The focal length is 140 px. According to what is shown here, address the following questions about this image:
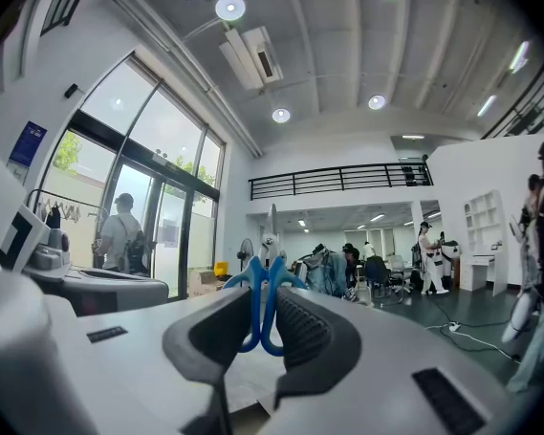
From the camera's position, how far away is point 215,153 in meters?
3.98

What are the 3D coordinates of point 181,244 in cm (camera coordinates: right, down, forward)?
(-180.2, 53.5, 254.1)

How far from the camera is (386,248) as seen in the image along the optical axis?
235.29 inches

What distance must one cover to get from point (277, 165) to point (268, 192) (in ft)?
3.35

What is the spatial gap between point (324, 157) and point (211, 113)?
354.6 centimetres

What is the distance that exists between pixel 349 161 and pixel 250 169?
3.40 meters

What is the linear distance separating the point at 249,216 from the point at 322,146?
3419 millimetres

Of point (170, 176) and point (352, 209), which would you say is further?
point (352, 209)

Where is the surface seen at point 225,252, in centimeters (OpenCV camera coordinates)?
(-118.0, 89.7, 346.9)

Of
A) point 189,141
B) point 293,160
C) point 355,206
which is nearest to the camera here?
point 189,141

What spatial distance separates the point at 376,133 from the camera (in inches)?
150.63

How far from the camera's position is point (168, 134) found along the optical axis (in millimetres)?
2329

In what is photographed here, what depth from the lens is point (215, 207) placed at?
3713mm

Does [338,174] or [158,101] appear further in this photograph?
[338,174]

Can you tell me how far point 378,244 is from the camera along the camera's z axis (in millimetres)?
6165

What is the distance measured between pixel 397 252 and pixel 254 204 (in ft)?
23.23

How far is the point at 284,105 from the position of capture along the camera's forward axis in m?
4.16

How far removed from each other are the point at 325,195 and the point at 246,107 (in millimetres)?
3928

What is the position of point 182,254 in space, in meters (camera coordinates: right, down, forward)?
(-1.766, 0.738, 2.501)

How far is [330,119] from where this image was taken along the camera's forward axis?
172.44 inches

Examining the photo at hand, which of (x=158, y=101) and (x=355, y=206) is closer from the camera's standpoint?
(x=158, y=101)

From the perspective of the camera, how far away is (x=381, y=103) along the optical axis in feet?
8.96

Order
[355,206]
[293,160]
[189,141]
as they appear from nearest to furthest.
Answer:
[189,141], [355,206], [293,160]
